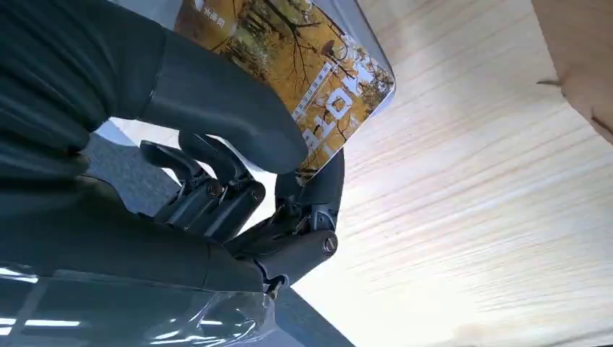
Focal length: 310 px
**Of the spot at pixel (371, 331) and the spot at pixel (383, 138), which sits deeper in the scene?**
The spot at pixel (371, 331) is more distant.

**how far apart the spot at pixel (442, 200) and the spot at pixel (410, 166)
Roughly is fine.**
About 3 cm, straight-line.

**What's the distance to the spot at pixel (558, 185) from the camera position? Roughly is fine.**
Depth: 17 cm.

